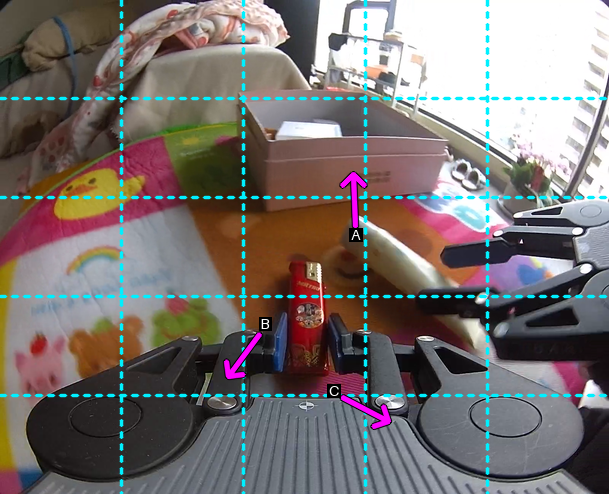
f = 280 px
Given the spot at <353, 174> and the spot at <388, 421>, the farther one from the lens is the spot at <353, 174>.
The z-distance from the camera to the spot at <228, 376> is 2.8 inches.
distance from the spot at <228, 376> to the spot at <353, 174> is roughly 8.7 inches
